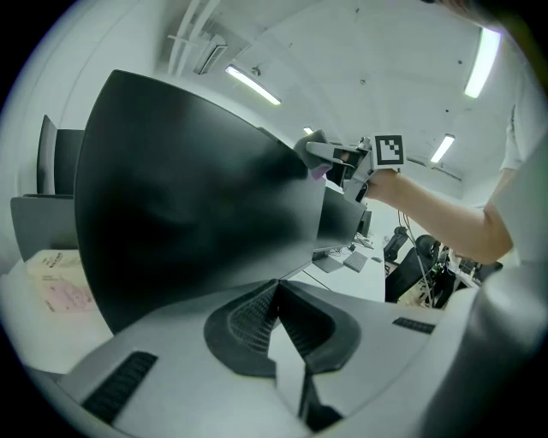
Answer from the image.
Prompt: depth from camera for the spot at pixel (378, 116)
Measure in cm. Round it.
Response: 201 cm

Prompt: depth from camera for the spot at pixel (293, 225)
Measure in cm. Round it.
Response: 32 cm

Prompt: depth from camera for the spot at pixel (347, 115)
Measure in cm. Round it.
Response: 252 cm

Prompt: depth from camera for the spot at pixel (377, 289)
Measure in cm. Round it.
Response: 56 cm

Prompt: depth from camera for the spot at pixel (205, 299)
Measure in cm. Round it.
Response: 7 cm

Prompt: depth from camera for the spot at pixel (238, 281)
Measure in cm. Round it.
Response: 21 cm

